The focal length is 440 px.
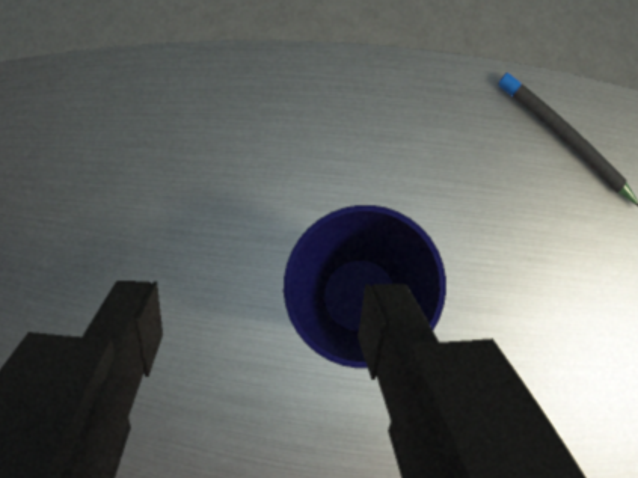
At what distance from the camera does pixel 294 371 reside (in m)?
0.276

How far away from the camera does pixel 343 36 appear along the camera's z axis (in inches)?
51.93

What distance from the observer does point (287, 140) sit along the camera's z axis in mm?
304

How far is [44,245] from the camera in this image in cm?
30.4

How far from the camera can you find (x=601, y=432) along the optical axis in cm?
25.1

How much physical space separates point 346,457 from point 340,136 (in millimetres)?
219

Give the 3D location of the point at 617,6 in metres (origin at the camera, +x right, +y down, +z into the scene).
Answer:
(1.218, -0.894, 1.287)

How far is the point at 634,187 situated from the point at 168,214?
358 mm

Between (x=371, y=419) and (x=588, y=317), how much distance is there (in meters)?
0.168

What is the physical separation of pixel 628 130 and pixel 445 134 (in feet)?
0.539

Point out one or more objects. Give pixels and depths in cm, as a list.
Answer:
- marker (569, 136): 28.0 cm
- cup (344, 270): 28.1 cm

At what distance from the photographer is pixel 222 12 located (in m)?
1.373

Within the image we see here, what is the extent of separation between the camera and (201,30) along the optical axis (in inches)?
53.75

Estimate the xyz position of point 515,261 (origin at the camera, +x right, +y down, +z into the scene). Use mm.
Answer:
(134, 15, 279)

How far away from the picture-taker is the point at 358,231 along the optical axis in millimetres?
224
